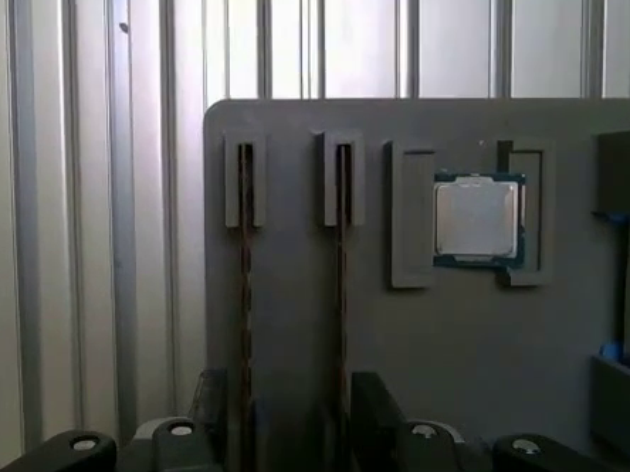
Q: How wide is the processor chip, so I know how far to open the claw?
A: Around 3.3 cm
